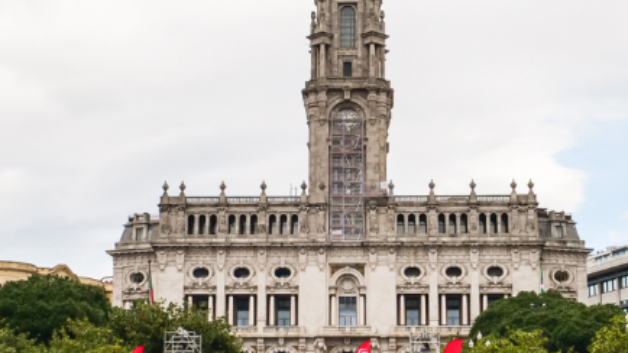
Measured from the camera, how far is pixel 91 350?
2620 inches

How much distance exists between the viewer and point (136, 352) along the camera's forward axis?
4294 centimetres

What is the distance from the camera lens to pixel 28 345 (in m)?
71.4

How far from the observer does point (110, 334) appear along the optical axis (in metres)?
72.5

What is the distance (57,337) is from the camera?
77.8 meters

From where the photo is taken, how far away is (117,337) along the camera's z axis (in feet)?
251
